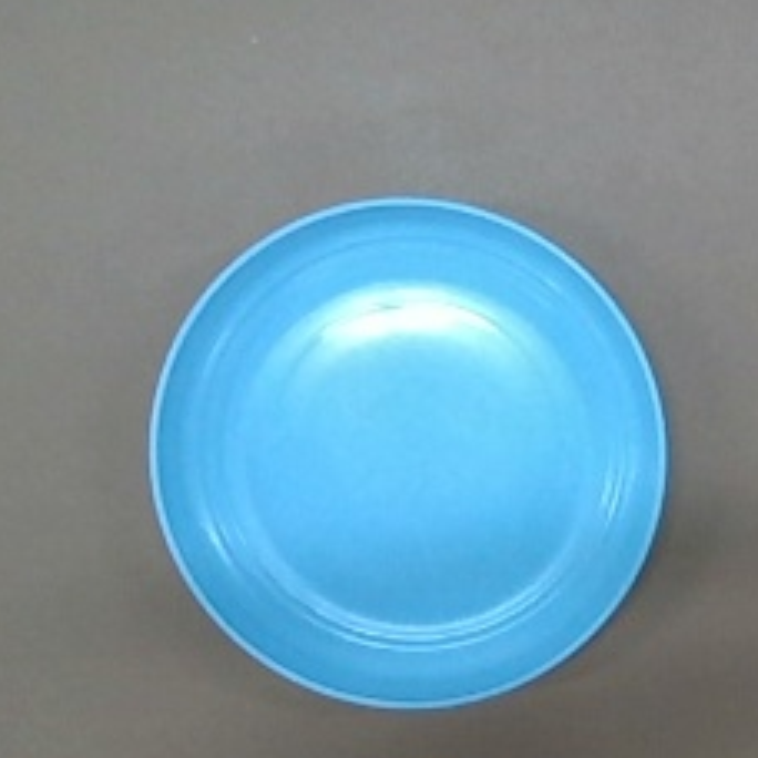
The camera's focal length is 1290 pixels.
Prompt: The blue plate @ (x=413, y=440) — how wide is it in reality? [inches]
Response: Best guess: 7.7 in.

